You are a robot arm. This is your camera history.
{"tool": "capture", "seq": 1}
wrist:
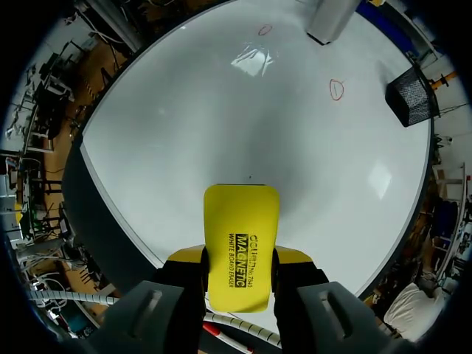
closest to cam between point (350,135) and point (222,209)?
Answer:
point (222,209)
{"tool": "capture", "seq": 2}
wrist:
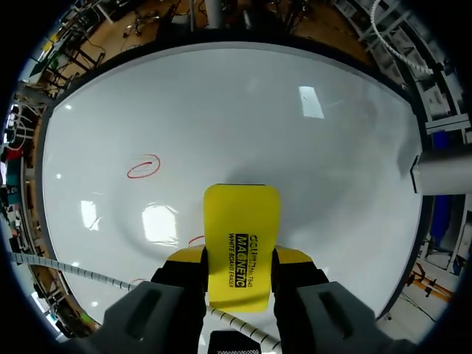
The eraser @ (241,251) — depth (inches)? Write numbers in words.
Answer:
three inches
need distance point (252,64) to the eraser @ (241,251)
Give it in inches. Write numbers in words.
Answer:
seven inches
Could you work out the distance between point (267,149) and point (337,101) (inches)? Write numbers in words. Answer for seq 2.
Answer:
five inches
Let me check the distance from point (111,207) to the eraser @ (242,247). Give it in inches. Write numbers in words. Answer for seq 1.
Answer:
eight inches
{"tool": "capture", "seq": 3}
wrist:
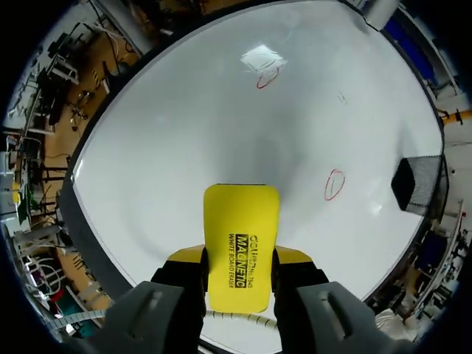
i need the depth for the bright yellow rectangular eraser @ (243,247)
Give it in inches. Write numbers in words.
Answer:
three inches
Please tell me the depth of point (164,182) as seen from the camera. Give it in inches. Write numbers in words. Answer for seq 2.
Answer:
six inches
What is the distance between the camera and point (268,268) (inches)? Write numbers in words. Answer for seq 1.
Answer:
four inches
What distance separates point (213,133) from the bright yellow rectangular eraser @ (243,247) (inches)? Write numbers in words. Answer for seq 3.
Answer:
five inches
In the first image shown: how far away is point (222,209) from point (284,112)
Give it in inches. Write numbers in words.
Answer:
five inches
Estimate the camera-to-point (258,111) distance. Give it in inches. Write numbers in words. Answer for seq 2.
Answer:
six inches
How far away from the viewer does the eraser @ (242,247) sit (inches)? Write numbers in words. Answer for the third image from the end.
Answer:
four inches
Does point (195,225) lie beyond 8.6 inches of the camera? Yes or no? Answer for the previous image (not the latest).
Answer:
no
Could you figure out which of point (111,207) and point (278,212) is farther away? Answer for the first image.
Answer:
point (111,207)
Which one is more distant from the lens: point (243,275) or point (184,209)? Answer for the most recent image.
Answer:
point (184,209)
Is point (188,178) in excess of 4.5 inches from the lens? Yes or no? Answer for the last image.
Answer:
yes
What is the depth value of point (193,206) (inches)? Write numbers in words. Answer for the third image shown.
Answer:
seven inches
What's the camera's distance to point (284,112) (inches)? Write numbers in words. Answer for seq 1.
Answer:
six inches
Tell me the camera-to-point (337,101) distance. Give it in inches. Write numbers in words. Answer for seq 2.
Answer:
six inches
